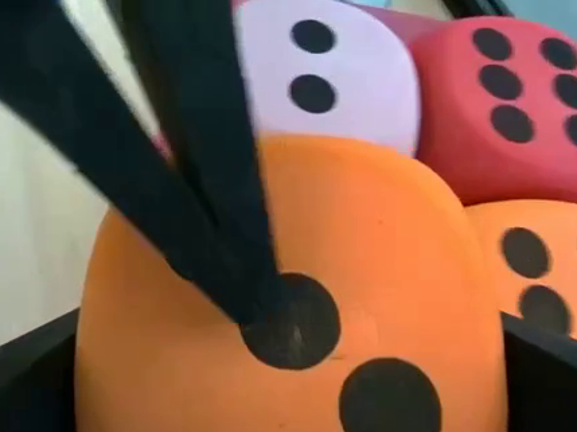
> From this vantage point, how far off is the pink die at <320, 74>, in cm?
14.6
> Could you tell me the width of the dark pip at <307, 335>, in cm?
1.5
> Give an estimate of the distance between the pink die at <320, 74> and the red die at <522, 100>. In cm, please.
7.9
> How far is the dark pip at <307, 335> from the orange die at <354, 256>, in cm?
1.6
